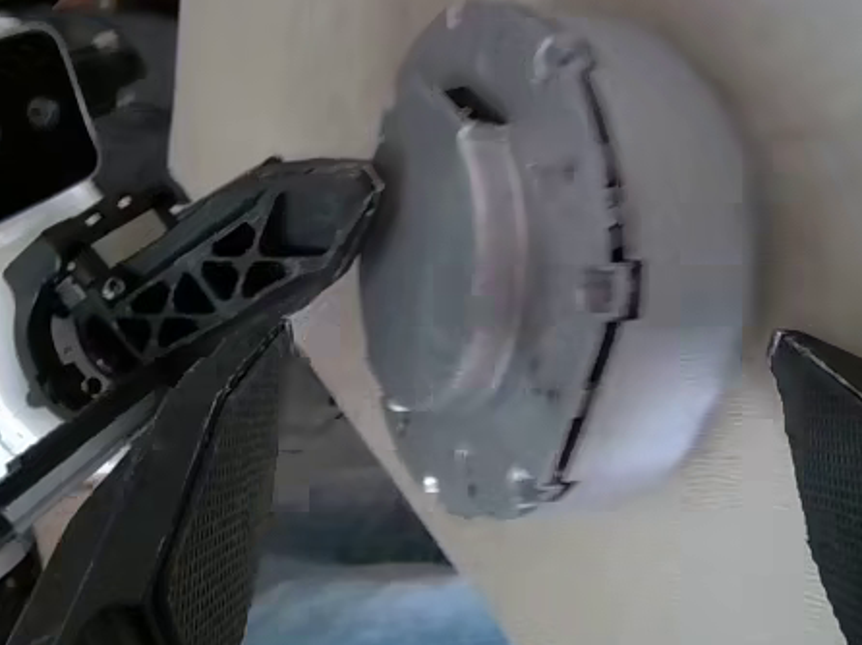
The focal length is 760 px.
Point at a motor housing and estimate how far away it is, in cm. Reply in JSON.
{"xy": [665, 292], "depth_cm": 9.9}
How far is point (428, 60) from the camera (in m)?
0.135
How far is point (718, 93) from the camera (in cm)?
12.5
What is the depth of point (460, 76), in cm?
12.6
